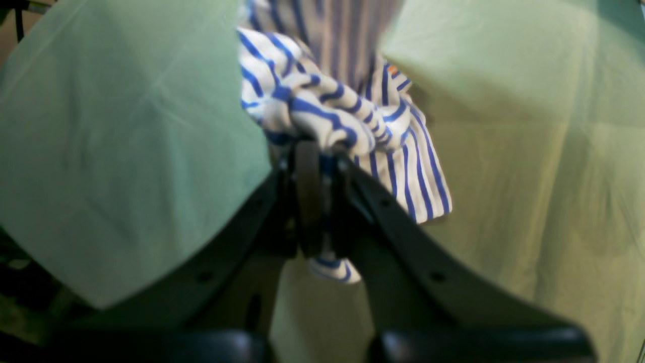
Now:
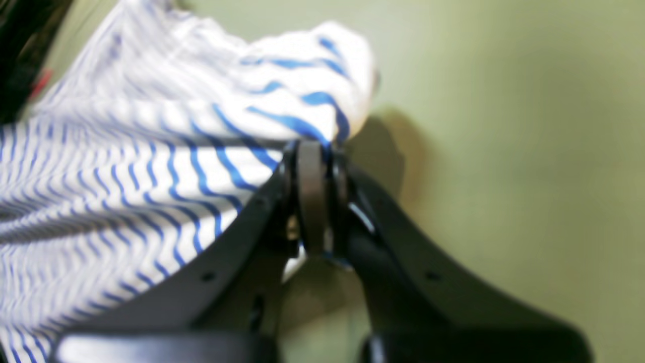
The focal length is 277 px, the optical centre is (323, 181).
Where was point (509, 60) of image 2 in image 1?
[484, 75]
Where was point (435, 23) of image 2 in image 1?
[456, 50]
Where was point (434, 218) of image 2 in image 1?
[445, 127]
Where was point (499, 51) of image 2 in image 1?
[480, 71]
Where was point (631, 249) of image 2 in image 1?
[515, 149]
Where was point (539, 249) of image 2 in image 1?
[485, 145]
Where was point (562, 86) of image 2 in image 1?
[501, 90]
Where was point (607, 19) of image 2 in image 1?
[520, 72]
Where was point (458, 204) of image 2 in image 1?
[456, 124]
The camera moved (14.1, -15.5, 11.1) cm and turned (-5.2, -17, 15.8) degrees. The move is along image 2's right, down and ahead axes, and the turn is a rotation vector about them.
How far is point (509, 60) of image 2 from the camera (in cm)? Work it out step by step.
Match in image 1: (484, 75)
Lens distortion: small
Without the rotation = (484, 75) rotated by (5.2, 17, -15.8) degrees = (579, -54)
Parallax in y = -54 - 60 = -114 px
Pixels from centre = -54 - 181 = -235 px
Depth = (focal length * move down - pixels from centre * move ahead) / parallax = (277 * (-15.5) - (-235) * 11.1) / (-114) = (-4293.5 - (-2608.5)) / (-114) = -1685 / (-114) = 14.8 cm
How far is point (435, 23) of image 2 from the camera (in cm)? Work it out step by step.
Match in image 1: (456, 50)
Lens distortion: small
Without the rotation = (456, 50) rotated by (5.2, 17, -15.8) degrees = (529, -67)
Parallax in x = 529 - 435 = 94 px
Pixels from centre = 529 - 323 = 206 px
Depth = (focal length * move right - pixels from centre * move ahead) / parallax = (277 * 14.1 - 206 * 11.1) / 94 = (3905.7 - 2286.6) / 94 = 1619.1 / 94 = 17.2 cm
